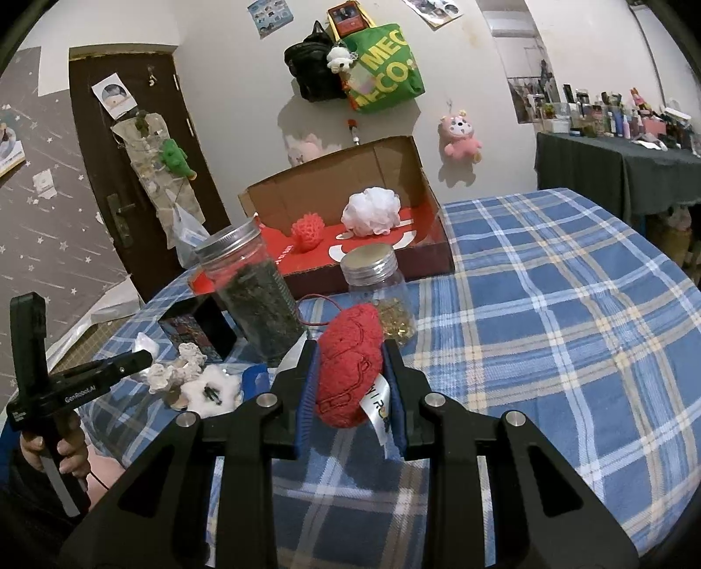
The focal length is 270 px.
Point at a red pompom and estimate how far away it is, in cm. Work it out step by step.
Position in the image: (307, 230)
Endpoints: (303, 216), (314, 248)
Size in pixels = sqrt((314 - 303)**2 + (248 - 216)**2) = 34 px
True size ~ 5.7 cm
Distance = focal length * true size / size in pixels = 270 * 5.7 / 34 = 45.3 cm
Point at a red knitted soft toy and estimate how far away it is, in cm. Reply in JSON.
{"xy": [351, 342], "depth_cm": 11.9}
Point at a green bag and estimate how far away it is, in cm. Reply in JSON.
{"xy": [385, 78], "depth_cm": 85.4}
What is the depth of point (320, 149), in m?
1.25
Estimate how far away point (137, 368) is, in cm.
18.8
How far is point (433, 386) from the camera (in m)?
0.17
